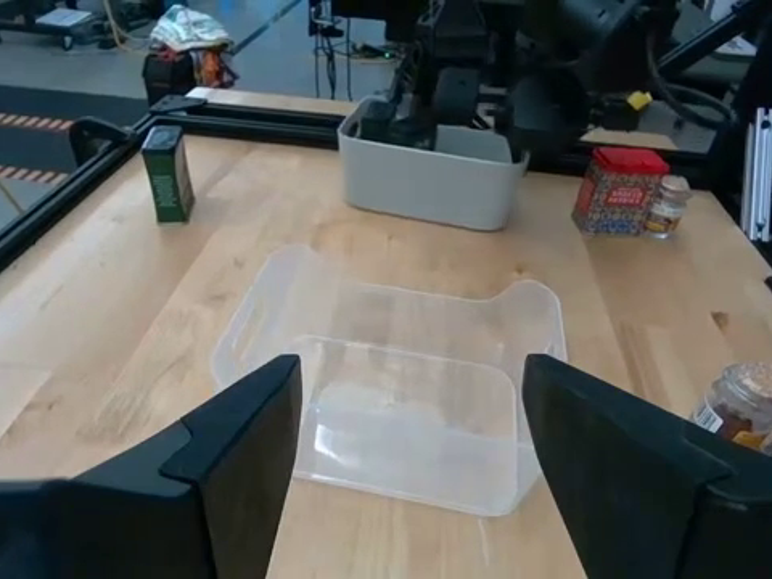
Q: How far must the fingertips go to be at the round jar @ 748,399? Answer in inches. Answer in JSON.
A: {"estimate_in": 12.3}
